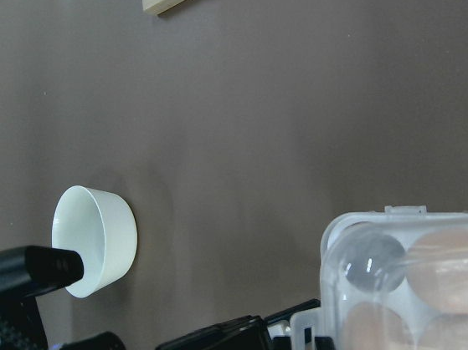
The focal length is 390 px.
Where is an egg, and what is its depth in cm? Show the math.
Pixel: (453, 272)
Endpoints: (453, 228), (453, 313)
Apparent size = 313 - 228 = 85 px
Actual size ~ 4.1 cm
Distance from the camera = focal length * actual size / apparent size = 390 * 4.1 / 85 = 18.8 cm
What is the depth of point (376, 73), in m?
0.270
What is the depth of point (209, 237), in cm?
36.2
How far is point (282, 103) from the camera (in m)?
0.317
